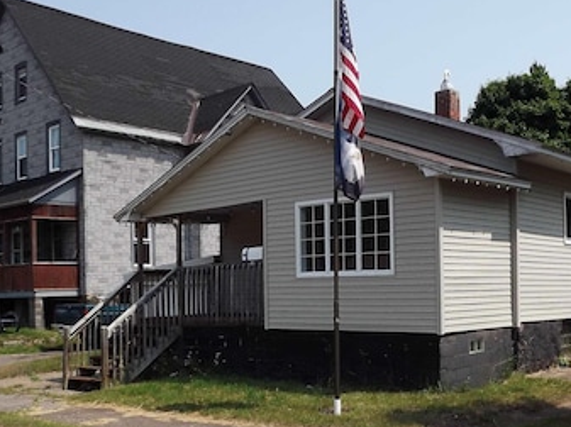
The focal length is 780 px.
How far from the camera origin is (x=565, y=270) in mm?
15876

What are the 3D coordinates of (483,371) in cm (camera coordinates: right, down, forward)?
(348, 277, 1338)

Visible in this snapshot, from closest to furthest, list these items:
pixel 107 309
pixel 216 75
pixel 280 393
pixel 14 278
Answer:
1. pixel 280 393
2. pixel 107 309
3. pixel 14 278
4. pixel 216 75

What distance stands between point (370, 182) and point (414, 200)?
3.14 ft

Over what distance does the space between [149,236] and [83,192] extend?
2911 mm

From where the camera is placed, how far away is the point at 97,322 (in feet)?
57.6

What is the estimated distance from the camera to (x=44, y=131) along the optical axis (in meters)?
29.5

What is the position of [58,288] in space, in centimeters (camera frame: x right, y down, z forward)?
(-760, 257, 2690)

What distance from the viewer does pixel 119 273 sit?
27.9 metres

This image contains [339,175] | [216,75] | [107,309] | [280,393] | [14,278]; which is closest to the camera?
[339,175]

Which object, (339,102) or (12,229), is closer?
(339,102)

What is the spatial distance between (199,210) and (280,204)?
8.50 feet

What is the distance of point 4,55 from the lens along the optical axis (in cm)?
3229

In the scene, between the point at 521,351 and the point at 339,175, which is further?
the point at 521,351

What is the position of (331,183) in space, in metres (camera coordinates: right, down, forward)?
(0.82, -0.52, 13.94)

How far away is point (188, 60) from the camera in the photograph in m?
36.2

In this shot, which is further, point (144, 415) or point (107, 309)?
point (107, 309)

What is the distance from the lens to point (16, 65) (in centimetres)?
3154

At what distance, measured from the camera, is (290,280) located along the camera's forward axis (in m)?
14.6

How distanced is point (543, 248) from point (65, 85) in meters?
19.4

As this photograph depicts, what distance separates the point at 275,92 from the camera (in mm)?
37298

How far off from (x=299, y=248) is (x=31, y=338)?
13711 mm

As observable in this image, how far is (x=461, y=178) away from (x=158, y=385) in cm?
681
